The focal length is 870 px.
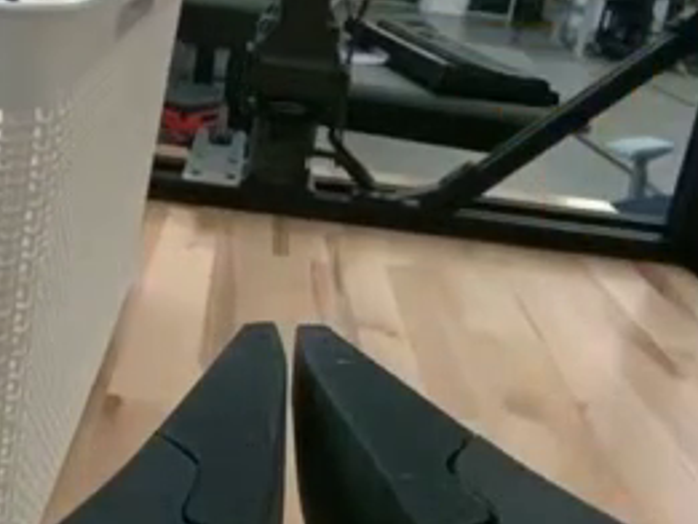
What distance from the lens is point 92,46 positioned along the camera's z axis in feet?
0.751

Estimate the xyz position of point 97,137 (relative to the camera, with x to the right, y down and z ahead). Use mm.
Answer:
(-81, -40, 270)

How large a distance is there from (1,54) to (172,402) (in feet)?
1.004

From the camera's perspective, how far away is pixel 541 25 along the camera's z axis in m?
4.793

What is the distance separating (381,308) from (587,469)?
192 mm

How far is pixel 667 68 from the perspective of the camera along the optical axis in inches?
32.78

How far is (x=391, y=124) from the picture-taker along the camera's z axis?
1.072 meters

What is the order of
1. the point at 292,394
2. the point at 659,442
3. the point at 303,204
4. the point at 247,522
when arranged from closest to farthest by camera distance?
the point at 247,522 → the point at 292,394 → the point at 659,442 → the point at 303,204

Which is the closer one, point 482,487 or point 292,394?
point 482,487

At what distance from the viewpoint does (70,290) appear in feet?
0.942

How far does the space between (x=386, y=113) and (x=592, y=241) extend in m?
0.313

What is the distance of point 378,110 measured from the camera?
1.064 m

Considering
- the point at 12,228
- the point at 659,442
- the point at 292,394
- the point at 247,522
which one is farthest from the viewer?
the point at 659,442

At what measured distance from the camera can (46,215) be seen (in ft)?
0.728

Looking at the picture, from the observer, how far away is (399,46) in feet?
4.027

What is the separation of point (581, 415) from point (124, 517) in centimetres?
53.1

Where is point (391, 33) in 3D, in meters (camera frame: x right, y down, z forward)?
(0.060, -0.343, 1.305)

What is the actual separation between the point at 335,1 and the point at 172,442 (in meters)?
0.654

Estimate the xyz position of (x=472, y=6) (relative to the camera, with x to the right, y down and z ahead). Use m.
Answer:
(0.646, -1.385, 4.763)

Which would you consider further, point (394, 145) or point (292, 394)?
point (394, 145)

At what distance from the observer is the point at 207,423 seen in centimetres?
7.7

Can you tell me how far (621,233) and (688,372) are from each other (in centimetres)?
24.8
